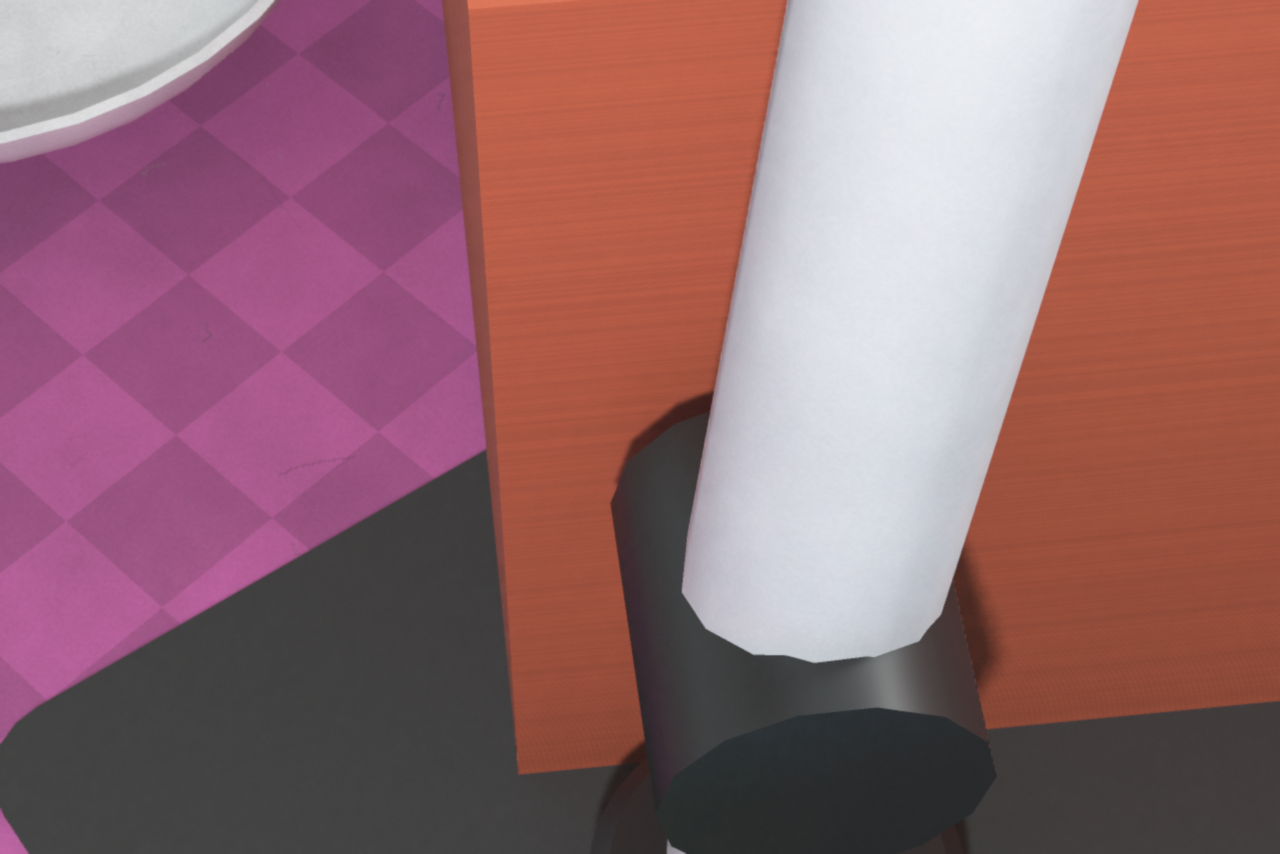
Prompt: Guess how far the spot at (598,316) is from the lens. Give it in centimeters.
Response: 48.4 cm

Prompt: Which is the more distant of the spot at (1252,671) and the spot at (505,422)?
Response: the spot at (1252,671)

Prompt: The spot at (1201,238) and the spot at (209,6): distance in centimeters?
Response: 29.8 cm

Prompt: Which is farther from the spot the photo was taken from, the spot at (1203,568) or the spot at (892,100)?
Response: the spot at (1203,568)

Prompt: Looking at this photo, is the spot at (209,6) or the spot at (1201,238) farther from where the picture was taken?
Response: the spot at (209,6)

